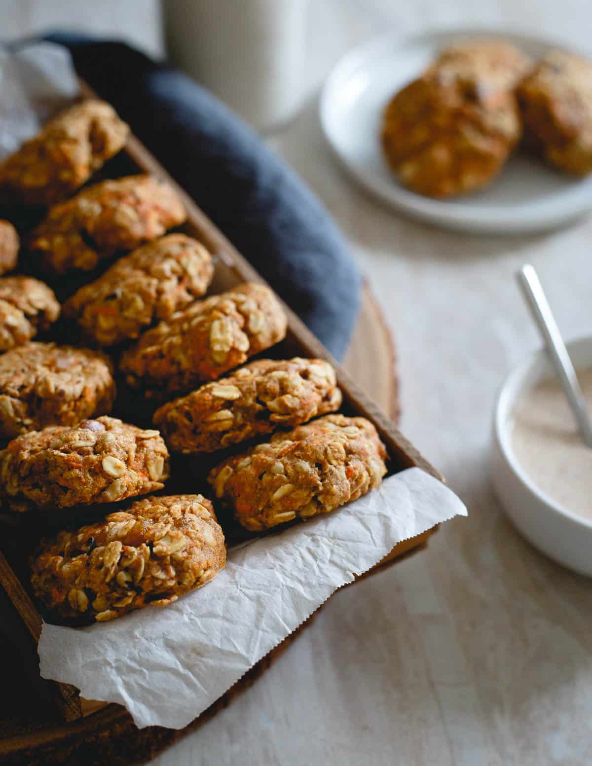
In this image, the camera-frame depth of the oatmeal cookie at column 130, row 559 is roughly 0.41 meters.
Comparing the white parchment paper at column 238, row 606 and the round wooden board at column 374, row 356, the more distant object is the round wooden board.
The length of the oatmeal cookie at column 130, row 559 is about 0.06 meters.
